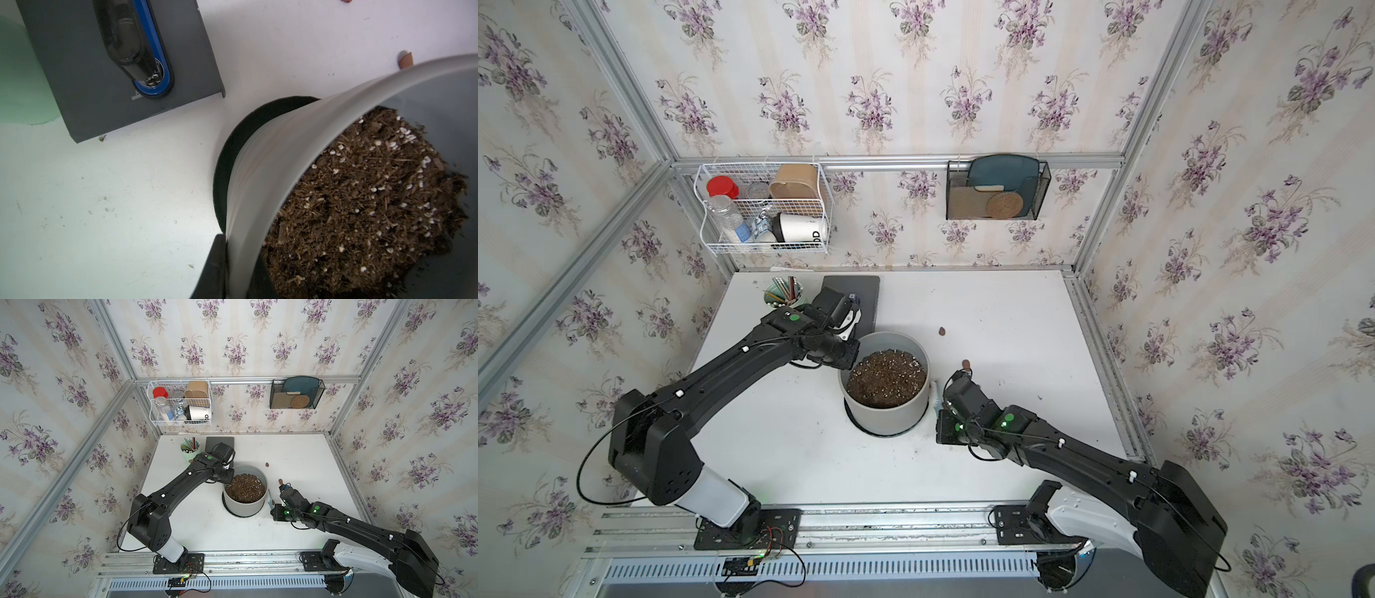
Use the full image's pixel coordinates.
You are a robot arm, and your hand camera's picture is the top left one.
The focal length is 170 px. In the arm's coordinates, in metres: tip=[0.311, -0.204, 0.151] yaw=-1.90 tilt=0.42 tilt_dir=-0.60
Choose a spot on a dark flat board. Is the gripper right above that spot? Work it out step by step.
Dark flat board: at (77, 77)
Spot straight below the gripper: (236, 242)
Gap right in the image ≈ -0.152 m
Gap up in the image ≈ 0.114 m
Image right, in the arm's axes = (cos(yaw), sin(yaw)) = (cos(-1.90), sin(-1.90)) = (-0.323, -0.946)
Image up, in the arm's axes = (-sin(yaw), cos(yaw)) = (0.946, -0.323)
Move = gap right × image right + gap up × image up = -0.152 × (-0.323, -0.946) + 0.114 × (0.946, -0.323) = (0.157, 0.107) m
Target = tip + move = (0.311, -0.204) + (0.157, 0.107) = (0.468, -0.097) m
Distance to move = √(0.157² + 0.107²) = 0.190 m
Lined up (within 0.02 m)? 0.190 ≥ 0.02, so no
